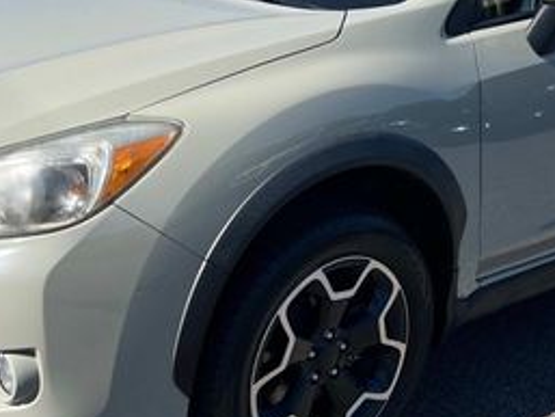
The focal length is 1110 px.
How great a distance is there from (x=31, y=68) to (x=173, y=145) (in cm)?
44

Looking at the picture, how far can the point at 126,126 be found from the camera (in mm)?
2416

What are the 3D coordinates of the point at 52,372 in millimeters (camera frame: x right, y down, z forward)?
(-475, 346, 2387)

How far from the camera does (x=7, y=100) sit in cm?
247

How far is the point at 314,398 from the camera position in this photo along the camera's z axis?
289 centimetres

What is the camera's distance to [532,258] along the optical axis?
3.37m

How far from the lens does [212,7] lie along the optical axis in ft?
9.72

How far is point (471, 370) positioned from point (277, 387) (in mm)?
1101

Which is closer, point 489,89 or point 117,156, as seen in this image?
point 117,156

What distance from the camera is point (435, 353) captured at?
11.4 ft

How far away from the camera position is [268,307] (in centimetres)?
265

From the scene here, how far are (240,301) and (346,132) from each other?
1.58 feet

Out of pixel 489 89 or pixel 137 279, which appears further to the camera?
pixel 489 89

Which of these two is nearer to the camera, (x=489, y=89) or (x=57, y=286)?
(x=57, y=286)

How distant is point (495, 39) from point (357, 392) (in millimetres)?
1036

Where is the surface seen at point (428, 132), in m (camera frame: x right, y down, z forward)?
(0.39, -0.20, 2.88)

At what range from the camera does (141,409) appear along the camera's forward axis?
98.9 inches

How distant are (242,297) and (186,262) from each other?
0.21m

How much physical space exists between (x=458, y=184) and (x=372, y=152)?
368 millimetres

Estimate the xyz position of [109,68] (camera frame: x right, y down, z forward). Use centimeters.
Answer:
(-39, -33, 257)

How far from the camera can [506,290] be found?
332 cm
